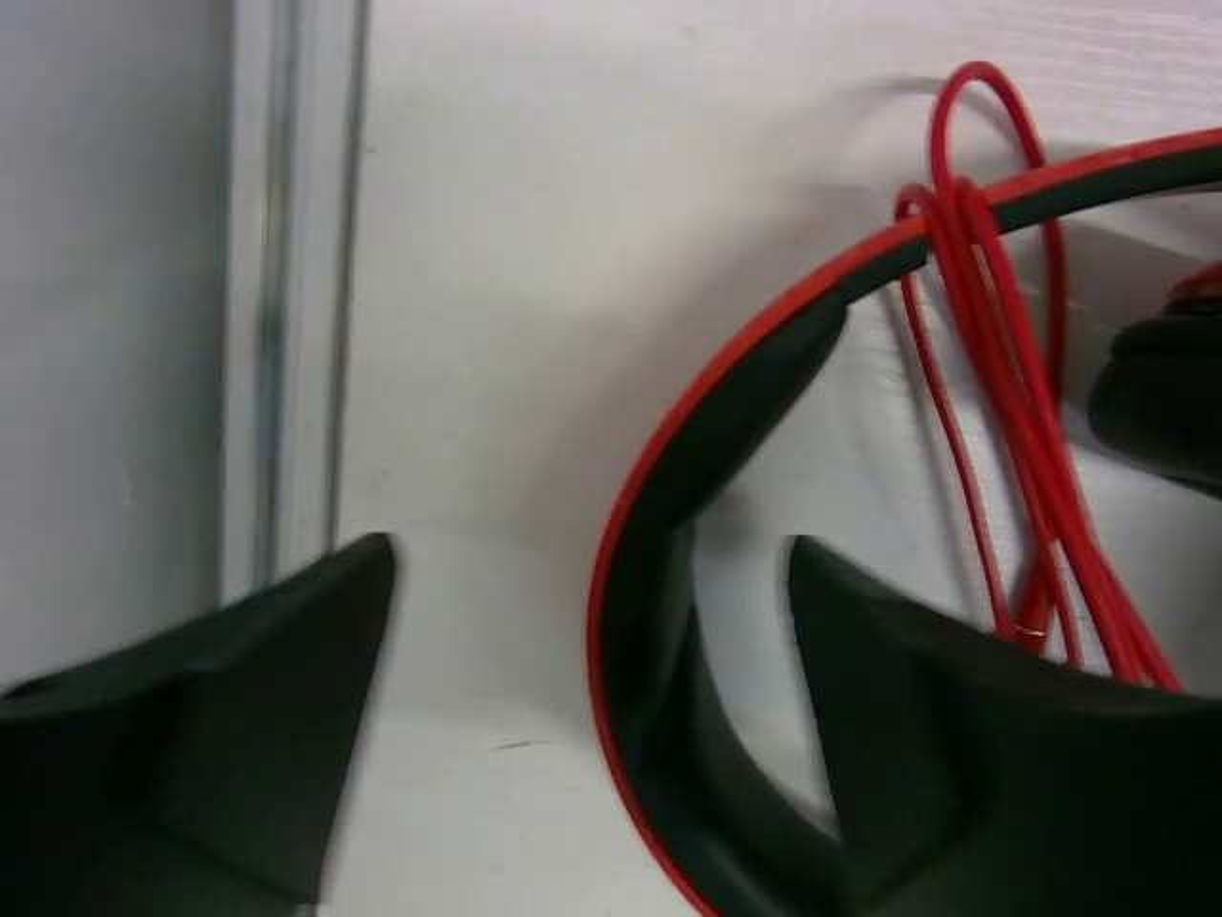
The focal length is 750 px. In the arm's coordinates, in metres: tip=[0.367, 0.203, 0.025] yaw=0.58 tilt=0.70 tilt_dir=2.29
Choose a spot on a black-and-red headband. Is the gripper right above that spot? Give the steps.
Black-and-red headband: pixel (659, 629)
Where the gripper would land: (604, 518)
Gap right in the picture ≈ 0.015 m
Gap up in the picture ≈ -0.012 m
Picture right, in the arm's axes = (cos(yaw), sin(yaw)) = (cos(0.58), sin(0.58)) = (0.836, 0.548)
Picture up, in the arm's axes = (-sin(yaw), cos(yaw)) = (-0.548, 0.836)
Move = gap right × picture right + gap up × picture up = 0.015 × (0.836, 0.548) + (-0.012) × (-0.548, 0.836) = (0.019, -0.002) m
Target = tip + move = (0.367, 0.203) + (0.019, -0.002) = (0.386, 0.201) m
Length of the move = √(0.019² + (-0.002)²) = 0.019 m
Lined up (within 0.02 m)? 0.019 < 0.02, so yes
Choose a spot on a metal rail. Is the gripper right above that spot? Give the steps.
Metal rail: pixel (287, 287)
Where the gripper would land: (604, 518)
Gap right in the picture ≈ -0.078 m
Gap up in the picture ≈ 0.055 m
Picture right, in the arm's axes = (cos(yaw), sin(yaw)) = (cos(0.58), sin(0.58)) = (0.836, 0.548)
Picture up, in the arm's axes = (-sin(yaw), cos(yaw)) = (-0.548, 0.836)
Move = gap right × picture right + gap up × picture up = -0.078 × (0.836, 0.548) + 0.055 × (-0.548, 0.836) = (-0.095, 0.003) m
Target = tip + move = (0.367, 0.203) + (-0.095, 0.003) = (0.272, 0.206) m
Length of the move = √((-0.095)² + 0.003²) = 0.095 m
Lined up (within 0.02 m)? 0.095 ≥ 0.02, so no
